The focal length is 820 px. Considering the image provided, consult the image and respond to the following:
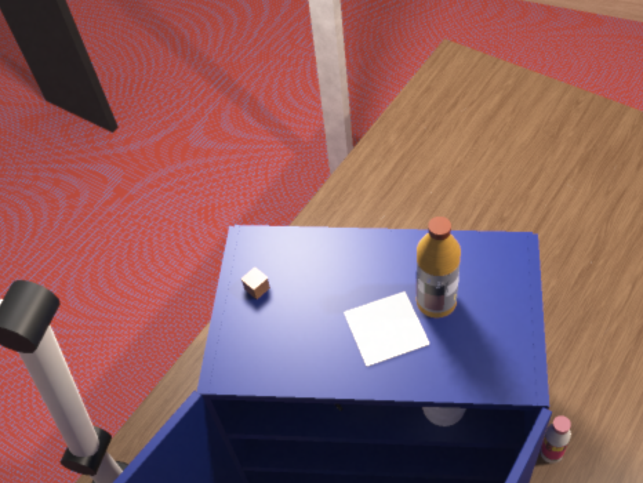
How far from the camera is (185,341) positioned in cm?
272.0

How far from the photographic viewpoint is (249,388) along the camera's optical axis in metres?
1.164

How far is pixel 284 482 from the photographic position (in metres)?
1.502

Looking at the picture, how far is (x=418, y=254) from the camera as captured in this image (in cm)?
111.6

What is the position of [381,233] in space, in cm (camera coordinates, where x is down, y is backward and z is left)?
(-1.2, -130.7, -9.6)

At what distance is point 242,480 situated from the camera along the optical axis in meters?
1.432

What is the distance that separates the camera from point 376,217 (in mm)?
1874

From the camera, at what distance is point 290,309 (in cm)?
123.7

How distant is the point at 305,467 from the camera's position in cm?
137.2

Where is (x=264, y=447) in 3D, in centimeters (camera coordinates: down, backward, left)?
(35.2, -140.1, 9.7)

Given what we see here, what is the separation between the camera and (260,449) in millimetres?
1400
